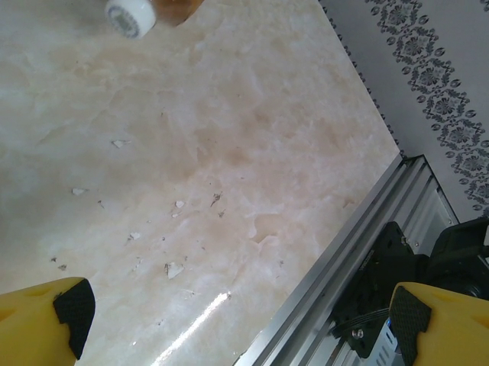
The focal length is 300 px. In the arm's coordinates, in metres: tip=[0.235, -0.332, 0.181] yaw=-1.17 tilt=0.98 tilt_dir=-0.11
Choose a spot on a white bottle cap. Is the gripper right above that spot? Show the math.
White bottle cap: pixel (128, 17)
Where the gripper would land: (109, 294)
Gap right in the image ≈ -0.032 m (as if seen from straight overhead; perspective puts the point's pixel right of the landing spot)
Gap up in the image ≈ 0.186 m
Image right, in the arm's axes = (cos(yaw), sin(yaw)) = (cos(-1.17), sin(-1.17)) = (0.390, -0.921)
Image up, in the arm's axes = (-sin(yaw), cos(yaw)) = (0.921, 0.390)
Move = gap right * image right + gap up * image up = -0.032 * (0.390, -0.921) + 0.186 * (0.921, 0.390) = (0.159, 0.102) m
New position = tip + move = (0.235, -0.332) + (0.159, 0.102) = (0.394, -0.230) m
Distance to move = sqrt(0.159^2 + 0.102^2) = 0.189 m
Lined up (within 0.02 m)? 0.189 >= 0.02, so no
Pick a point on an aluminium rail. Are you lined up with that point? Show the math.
Aluminium rail: pixel (348, 263)
Where the gripper would land: (109, 294)
Gap right in the image ≈ 0.281 m
Gap up in the image ≈ 0.041 m
Image right, in the arm's axes = (cos(yaw), sin(yaw)) = (cos(-1.17), sin(-1.17)) = (0.390, -0.921)
Image up, in the arm's axes = (-sin(yaw), cos(yaw)) = (0.921, 0.390)
Move = gap right * image right + gap up * image up = 0.281 * (0.390, -0.921) + 0.041 * (0.921, 0.390) = (0.147, -0.243) m
New position = tip + move = (0.235, -0.332) + (0.147, -0.243) = (0.382, -0.575) m
Distance to move = sqrt(0.147^2 + (-0.243)^2) = 0.284 m
Lined up (within 0.02 m)? 0.284 >= 0.02, so no
